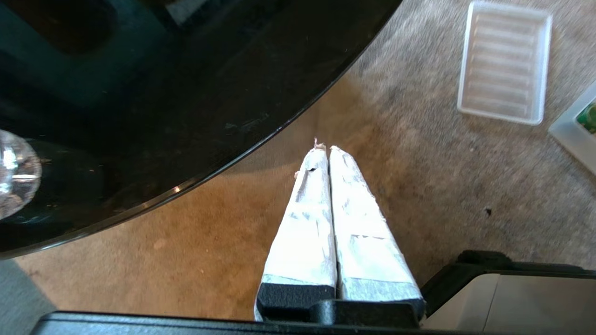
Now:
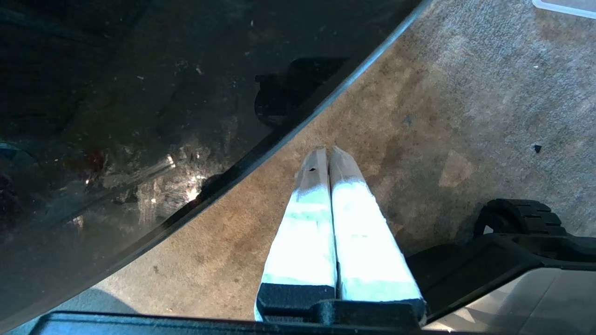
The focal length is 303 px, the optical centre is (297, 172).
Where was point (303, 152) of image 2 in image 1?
hidden
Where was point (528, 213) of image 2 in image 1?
[486, 257]
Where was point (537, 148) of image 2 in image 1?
[488, 211]
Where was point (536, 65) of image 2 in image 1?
[471, 148]
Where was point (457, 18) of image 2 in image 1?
[409, 117]
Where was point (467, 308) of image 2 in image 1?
[436, 315]
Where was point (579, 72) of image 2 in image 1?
[503, 154]
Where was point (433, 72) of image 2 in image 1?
[397, 153]
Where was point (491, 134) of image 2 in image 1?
[450, 200]
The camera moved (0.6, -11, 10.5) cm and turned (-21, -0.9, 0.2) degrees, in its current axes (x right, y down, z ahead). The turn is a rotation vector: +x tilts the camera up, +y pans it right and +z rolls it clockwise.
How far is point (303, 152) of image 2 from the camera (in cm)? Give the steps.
In image 1: hidden, so can't triangulate
Estimated depth ~ 52.7 cm
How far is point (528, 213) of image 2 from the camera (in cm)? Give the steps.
In image 1: (486, 257)
Lens distortion: small
Without the rotation = (486, 257) rotated by (21, 0.9, -0.2) degrees = (486, 143)
Shift in y = 143 - 213 = -70 px
Pixels from centre = 143 - 172 = -29 px
Depth = (focal length * move down - pixels from centre * move ahead) / shift = (303 * (-11) - (-29) * 10.5) / (-70) = (-3333 - (-304.5)) / (-70) = -3028.5 / (-70) = 43.3 cm
